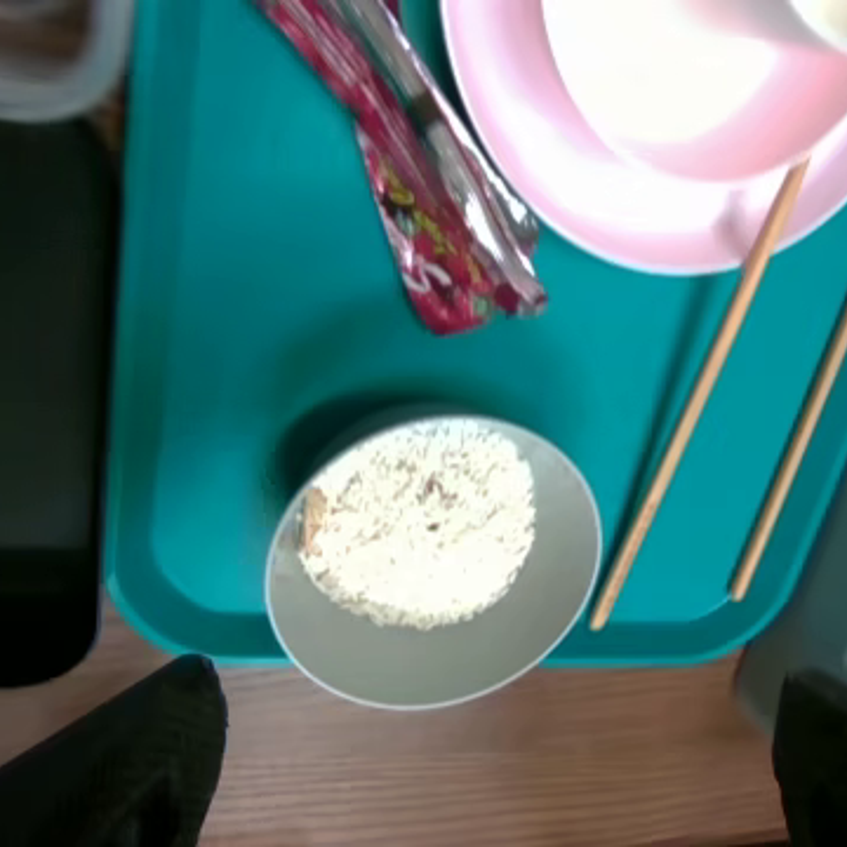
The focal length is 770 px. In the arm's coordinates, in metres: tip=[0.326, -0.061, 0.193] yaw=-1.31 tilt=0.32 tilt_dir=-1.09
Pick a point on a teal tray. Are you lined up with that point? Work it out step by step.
Teal tray: at (274, 342)
Going straight down, the gripper lands at: (332, 319)
Gap right in the picture ≈ -0.020 m
Gap up in the picture ≈ -0.007 m
Picture right, in the arm's axes = (cos(yaw), sin(yaw)) = (cos(-1.31), sin(-1.31)) = (0.258, -0.966)
Picture up, in the arm's axes = (-sin(yaw), cos(yaw)) = (0.966, 0.258)
Move = gap right × picture right + gap up × picture up = -0.020 × (0.258, -0.966) + (-0.007) × (0.966, 0.258) = (-0.012, 0.018) m
New position = tip + move = (0.326, -0.061) + (-0.012, 0.018) = (0.314, -0.043) m
Length of the move = √((-0.012)² + 0.018²) = 0.022 m
Lined up (within 0.02 m)? 0.022 ≥ 0.02, so no
